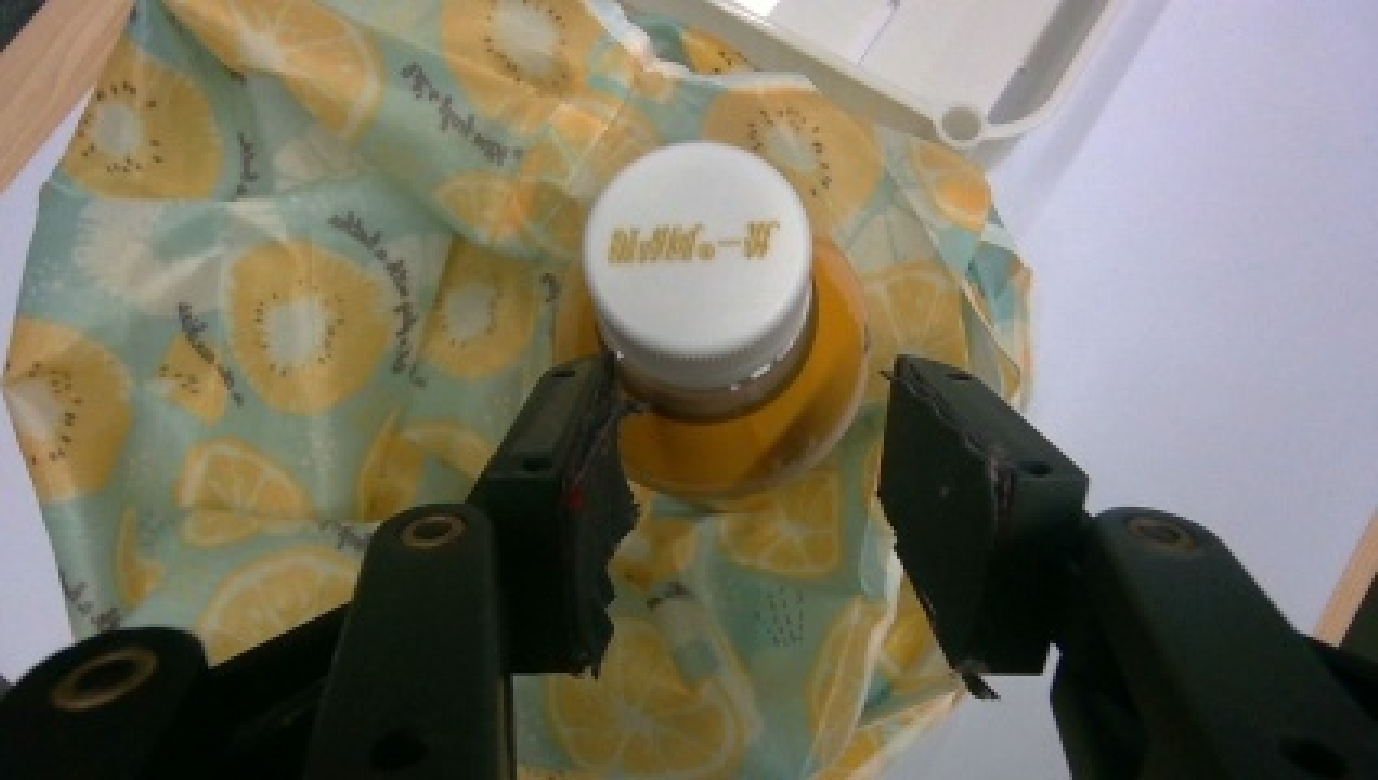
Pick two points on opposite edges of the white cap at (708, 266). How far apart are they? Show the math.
Real size ~ 2.8 cm
Edges: (586, 266), (810, 266)
Size in pixels = 810 - 586 = 224 px
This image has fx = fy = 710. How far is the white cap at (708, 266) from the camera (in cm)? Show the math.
Distance = focal length * real size / size in pixels = 710 * 2.8 / 224 = 8.9 cm
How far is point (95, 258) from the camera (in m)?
0.18
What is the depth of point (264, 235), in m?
0.19
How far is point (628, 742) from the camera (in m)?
0.15
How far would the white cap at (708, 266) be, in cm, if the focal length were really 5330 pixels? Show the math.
Distance = focal length * real size / size in pixels = 5330 * 2.8 / 224 = 66.6 cm
